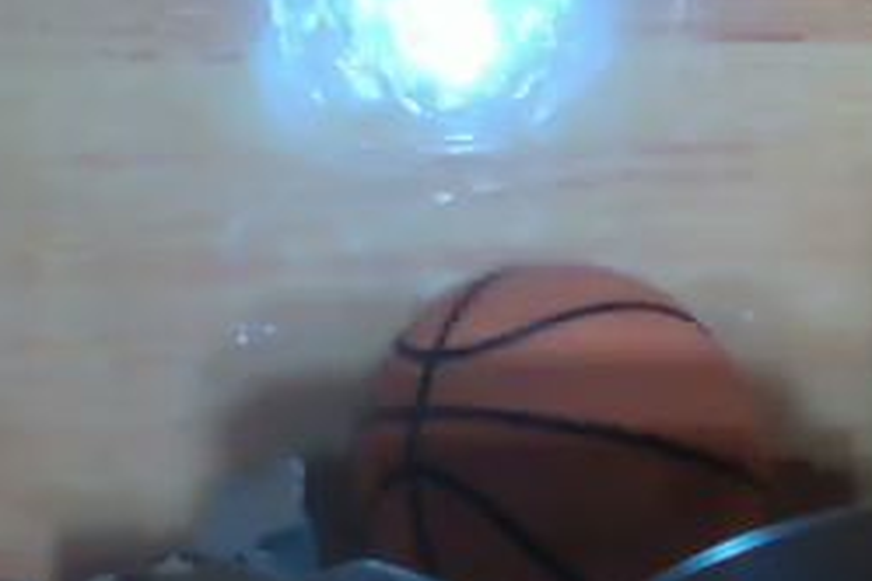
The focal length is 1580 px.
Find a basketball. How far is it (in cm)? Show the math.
Location: (565, 449)
Endpoints: (358, 441), (765, 441)
Apparent size = 765 - 358 = 407 px
Real size ~ 5.7 cm
Distance from the camera = focal length * real size / apparent size = 1580 * 5.7 / 407 = 22.1 cm
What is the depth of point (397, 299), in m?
0.271
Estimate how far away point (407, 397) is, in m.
0.225
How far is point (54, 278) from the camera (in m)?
0.273
